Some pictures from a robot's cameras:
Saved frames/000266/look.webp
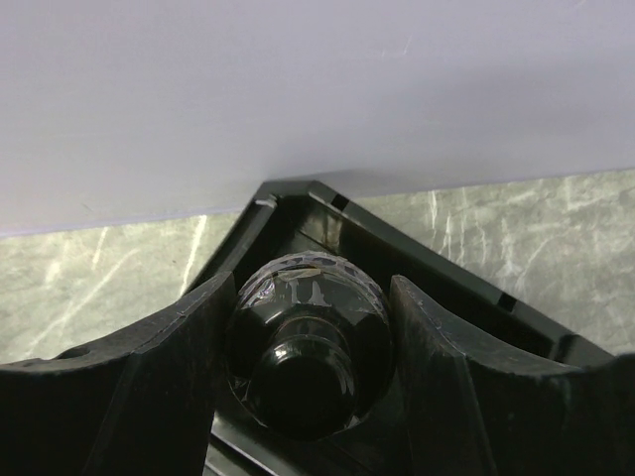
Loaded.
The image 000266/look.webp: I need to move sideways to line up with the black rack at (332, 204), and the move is 0.9 cm to the right.
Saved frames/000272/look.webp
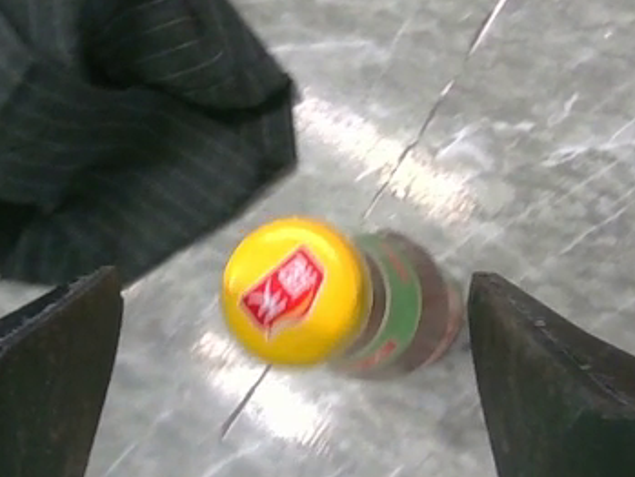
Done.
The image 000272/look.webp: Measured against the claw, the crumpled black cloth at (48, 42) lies left.
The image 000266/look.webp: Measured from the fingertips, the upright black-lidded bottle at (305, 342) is 5.1 cm away.
